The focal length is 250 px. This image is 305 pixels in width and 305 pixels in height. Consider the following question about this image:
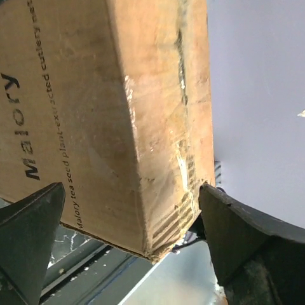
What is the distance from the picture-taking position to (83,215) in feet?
0.565

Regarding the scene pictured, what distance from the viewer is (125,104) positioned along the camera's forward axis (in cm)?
11.8

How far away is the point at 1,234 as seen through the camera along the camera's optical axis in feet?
0.246

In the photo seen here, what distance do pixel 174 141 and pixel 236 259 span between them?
0.078m

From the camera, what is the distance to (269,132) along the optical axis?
754 mm

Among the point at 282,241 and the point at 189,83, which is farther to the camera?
the point at 189,83

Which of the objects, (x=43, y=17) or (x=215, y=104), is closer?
(x=43, y=17)

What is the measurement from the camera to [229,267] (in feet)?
0.338

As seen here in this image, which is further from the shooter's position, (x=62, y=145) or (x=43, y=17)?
(x=62, y=145)

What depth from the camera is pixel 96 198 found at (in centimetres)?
15.6

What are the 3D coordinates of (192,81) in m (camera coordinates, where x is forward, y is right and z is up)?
(0.170, 0.027, 0.048)

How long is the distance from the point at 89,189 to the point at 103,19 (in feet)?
0.323

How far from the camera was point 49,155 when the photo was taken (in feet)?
0.559

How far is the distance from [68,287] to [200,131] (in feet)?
1.076

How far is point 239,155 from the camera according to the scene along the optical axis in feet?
2.691

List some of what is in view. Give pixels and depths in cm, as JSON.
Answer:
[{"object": "express box", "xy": [87, 120], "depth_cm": 13.6}]

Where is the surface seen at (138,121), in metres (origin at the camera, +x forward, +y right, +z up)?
(0.125, -0.007, 0.016)

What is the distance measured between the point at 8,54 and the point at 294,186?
0.805 metres
